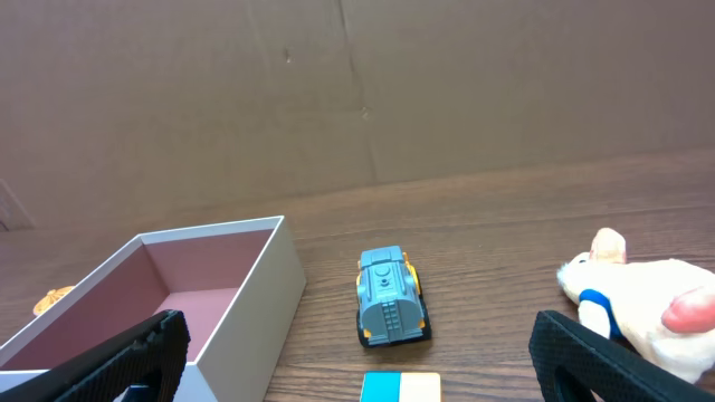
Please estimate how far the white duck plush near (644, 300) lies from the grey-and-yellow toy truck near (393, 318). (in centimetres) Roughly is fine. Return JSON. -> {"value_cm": 17}
